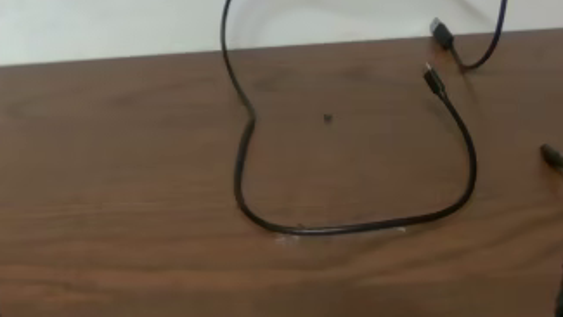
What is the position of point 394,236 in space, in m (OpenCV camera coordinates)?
(0.070, 0.048, 0.355)

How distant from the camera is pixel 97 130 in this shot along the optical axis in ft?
1.583

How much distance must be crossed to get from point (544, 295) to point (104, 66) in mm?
467

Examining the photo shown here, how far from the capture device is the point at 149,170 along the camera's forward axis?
42.9 centimetres

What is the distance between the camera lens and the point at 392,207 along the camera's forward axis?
1.243 ft

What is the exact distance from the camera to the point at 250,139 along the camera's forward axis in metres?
0.458

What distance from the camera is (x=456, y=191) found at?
38.9 centimetres

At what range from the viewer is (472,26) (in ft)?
1.998

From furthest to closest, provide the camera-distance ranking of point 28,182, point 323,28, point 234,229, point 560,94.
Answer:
1. point 323,28
2. point 560,94
3. point 28,182
4. point 234,229

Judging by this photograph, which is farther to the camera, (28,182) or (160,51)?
(160,51)

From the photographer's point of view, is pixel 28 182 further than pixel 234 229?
Yes

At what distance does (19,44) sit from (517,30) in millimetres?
543

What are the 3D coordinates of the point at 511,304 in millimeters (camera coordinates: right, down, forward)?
(123, 77, 309)

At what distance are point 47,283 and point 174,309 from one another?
0.084 m

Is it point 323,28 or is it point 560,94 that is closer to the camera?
point 560,94

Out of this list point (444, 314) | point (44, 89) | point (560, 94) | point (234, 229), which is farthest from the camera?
point (44, 89)

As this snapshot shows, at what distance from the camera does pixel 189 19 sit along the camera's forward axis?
23.38 inches

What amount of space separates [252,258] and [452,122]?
0.214 meters

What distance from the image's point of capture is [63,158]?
449 mm

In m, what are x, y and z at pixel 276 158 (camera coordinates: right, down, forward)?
(-0.004, 0.000, 0.432)

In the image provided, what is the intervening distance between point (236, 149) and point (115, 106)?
14.4cm

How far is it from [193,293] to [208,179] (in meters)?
0.109

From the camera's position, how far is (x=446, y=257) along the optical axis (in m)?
0.339
